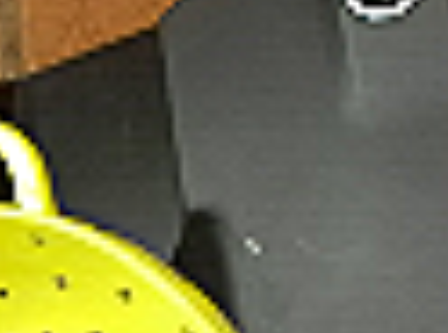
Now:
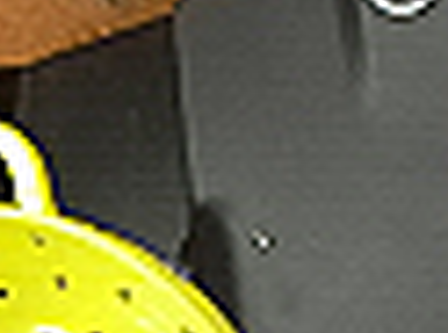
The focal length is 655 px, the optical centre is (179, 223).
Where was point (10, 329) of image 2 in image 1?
moved
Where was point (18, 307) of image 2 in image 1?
moved
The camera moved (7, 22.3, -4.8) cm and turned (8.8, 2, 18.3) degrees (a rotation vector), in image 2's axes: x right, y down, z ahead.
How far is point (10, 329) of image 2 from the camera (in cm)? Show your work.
Same point in image 1: it moved, so can't triangulate
Depth by eye ≈ 14.9 cm
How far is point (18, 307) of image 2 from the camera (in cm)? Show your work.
Same point in image 1: it moved, so can't triangulate
Depth by eye ≈ 14.8 cm
